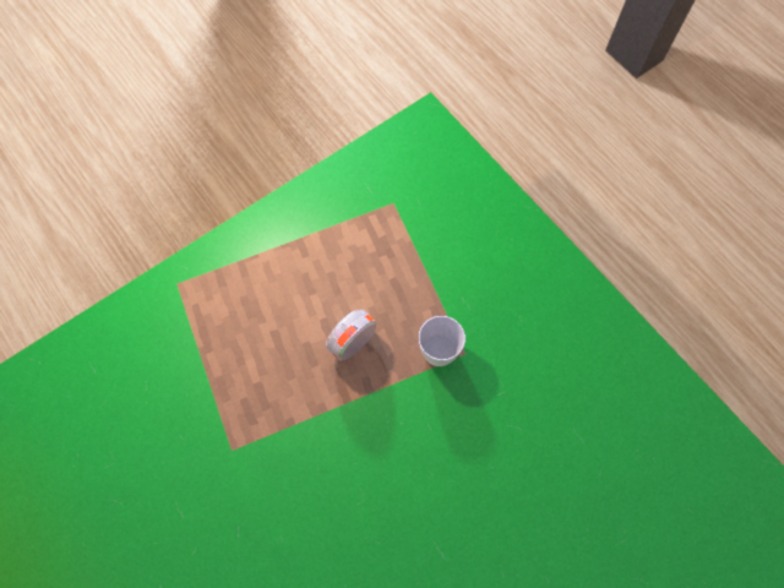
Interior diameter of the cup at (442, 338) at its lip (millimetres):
69
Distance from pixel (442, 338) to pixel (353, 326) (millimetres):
165
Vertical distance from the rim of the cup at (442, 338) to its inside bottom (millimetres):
68
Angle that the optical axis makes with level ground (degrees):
68
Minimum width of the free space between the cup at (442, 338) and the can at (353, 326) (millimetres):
72
